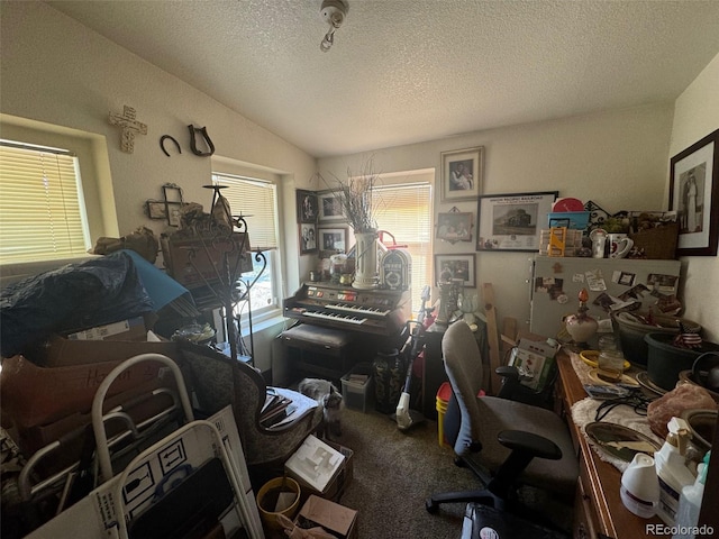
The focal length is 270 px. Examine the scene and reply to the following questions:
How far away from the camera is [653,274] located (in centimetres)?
137

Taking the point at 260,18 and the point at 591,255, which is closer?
the point at 260,18

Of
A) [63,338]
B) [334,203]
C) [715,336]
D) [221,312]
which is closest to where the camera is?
[63,338]

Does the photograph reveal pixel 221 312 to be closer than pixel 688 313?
No

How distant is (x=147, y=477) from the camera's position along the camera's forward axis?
0.87 metres

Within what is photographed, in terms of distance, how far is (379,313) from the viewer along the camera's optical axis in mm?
2143

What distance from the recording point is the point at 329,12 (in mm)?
1100

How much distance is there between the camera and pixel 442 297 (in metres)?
2.19

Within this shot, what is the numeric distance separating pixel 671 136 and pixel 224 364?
2731mm

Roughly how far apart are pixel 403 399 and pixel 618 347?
4.16ft

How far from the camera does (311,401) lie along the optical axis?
1.55m

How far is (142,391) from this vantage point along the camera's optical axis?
1.02 m

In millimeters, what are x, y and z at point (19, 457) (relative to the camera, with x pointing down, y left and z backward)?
(587, 1060, -842)

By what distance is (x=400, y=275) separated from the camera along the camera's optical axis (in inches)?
90.2

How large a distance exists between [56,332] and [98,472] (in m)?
0.48

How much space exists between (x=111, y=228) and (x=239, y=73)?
1.15 m

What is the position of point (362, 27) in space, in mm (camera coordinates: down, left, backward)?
(-1095, -13, -1222)

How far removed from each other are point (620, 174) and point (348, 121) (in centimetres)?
187

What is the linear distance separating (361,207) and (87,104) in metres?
1.69

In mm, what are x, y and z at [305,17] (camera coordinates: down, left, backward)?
(-1107, 239, -1186)

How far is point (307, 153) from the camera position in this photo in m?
2.73

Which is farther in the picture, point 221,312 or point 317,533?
point 221,312

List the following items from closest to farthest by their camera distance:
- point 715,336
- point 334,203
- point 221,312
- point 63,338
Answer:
point 63,338 → point 715,336 → point 221,312 → point 334,203
